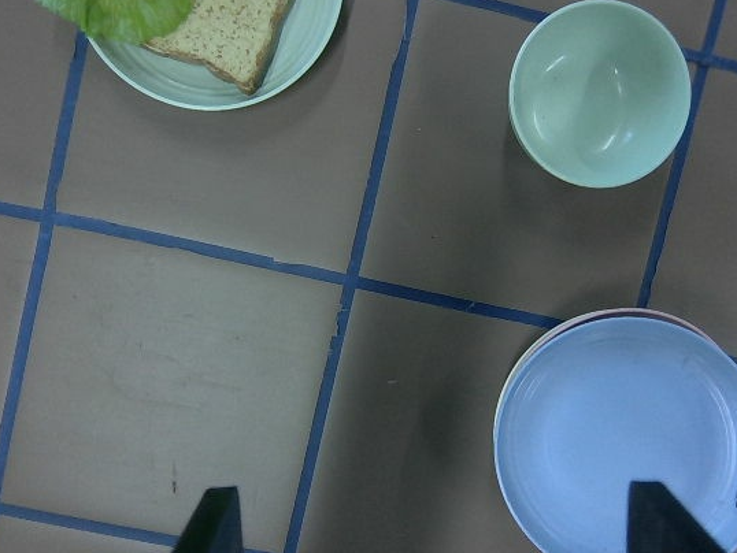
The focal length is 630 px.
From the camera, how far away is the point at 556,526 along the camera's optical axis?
0.52 meters

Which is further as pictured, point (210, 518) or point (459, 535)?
point (459, 535)

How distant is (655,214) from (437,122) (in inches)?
7.76

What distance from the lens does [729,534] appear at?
0.49 meters

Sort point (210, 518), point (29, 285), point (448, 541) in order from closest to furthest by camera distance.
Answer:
point (210, 518), point (29, 285), point (448, 541)

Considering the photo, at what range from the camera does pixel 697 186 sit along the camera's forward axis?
20.46 inches

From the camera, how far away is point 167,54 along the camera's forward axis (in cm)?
45.3

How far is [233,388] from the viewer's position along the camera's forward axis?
0.51 meters

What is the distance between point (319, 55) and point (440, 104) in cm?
10.3

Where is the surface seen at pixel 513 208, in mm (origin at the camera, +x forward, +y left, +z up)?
(514, -118, 55)

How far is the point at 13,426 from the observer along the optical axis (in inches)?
20.04

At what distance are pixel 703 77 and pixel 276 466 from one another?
1.555ft

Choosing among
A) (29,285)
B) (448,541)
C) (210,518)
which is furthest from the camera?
(448,541)

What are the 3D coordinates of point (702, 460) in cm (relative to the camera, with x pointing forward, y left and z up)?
(52.0, -27.6, -15.3)

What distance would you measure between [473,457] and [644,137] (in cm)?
29.2

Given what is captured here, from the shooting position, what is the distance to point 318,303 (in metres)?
0.51

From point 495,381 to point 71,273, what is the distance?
1.149 ft

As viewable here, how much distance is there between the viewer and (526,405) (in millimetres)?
517

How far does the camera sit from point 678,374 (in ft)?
1.69

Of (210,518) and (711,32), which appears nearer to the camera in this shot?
(210,518)

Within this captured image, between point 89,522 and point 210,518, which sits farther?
point 89,522

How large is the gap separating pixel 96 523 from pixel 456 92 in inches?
17.82

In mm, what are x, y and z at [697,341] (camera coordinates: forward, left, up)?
(489, -257, -51)
